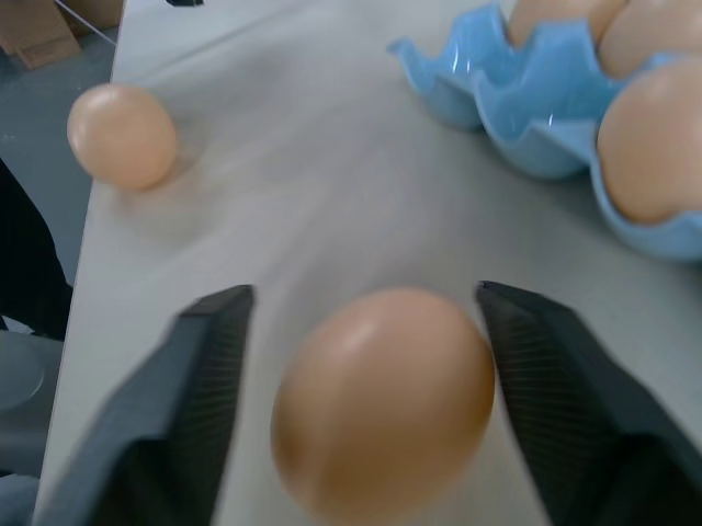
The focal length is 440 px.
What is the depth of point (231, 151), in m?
0.198
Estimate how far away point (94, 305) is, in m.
0.149
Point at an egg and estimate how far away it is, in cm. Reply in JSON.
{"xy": [384, 400], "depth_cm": 7.4}
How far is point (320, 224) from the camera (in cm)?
15.8
